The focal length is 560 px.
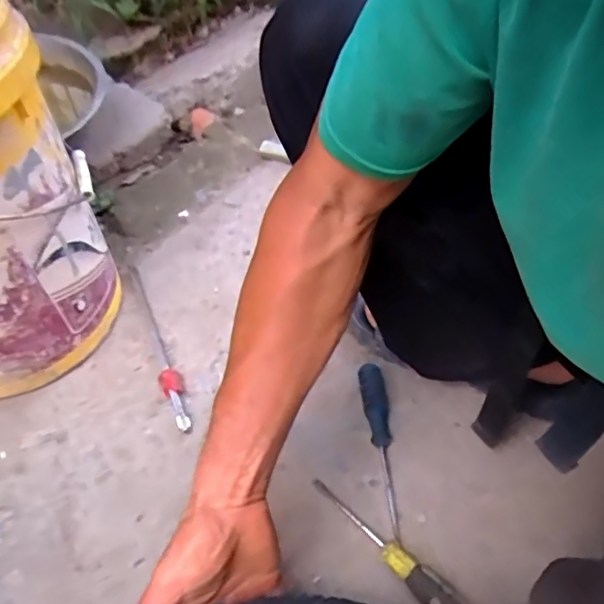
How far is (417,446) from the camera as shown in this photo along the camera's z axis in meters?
0.622

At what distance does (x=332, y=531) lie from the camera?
22.13 inches

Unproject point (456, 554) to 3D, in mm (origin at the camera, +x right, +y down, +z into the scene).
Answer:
(151, 247, 551)

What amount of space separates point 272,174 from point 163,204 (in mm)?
179

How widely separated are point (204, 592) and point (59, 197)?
407 mm

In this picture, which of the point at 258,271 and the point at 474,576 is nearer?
the point at 258,271

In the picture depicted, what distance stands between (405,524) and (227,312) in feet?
1.112

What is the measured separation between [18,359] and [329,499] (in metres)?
0.378

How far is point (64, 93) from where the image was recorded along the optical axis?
1.090 m

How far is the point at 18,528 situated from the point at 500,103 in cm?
59.7

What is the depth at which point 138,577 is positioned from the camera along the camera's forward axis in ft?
1.774

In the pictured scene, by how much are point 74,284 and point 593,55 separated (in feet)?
1.842

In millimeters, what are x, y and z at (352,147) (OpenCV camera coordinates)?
(30, -92, 335)

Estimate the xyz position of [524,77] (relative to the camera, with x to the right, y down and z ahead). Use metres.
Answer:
(0.105, -0.106, 0.265)

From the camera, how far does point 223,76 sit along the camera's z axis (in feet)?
3.644

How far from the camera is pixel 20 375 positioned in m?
0.654

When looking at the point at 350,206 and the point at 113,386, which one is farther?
the point at 113,386

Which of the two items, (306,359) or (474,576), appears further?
(474,576)

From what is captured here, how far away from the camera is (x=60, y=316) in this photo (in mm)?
635

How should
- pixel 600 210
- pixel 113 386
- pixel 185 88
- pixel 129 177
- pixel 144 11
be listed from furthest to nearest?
pixel 144 11 → pixel 185 88 → pixel 129 177 → pixel 113 386 → pixel 600 210

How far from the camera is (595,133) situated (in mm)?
257

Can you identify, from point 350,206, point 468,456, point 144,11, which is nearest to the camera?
point 350,206

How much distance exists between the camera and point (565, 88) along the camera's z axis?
254 millimetres
